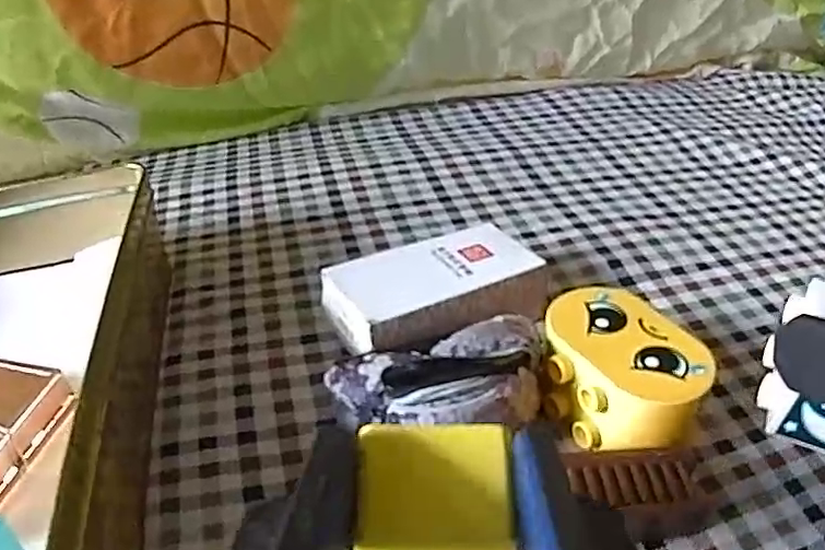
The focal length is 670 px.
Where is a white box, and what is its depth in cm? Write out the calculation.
Pixel: (429, 285)
Edge pixels: (325, 314), (546, 262)
Size in pixels = sqrt((546 - 325)^2 + (314 - 262)^2) = 227 px
Real size ≈ 8.5 cm
Depth = focal length * real size / size in pixels = 670 * 8.5 / 227 = 25.1 cm
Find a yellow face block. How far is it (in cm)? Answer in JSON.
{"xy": [626, 366], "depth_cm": 19.2}
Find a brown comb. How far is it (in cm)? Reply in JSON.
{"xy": [633, 482], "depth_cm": 17.3}
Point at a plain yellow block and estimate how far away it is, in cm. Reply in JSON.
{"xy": [436, 508], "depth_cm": 11.3}
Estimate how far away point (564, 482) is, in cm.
10.1
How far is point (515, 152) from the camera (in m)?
0.395
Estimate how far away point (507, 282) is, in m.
0.243
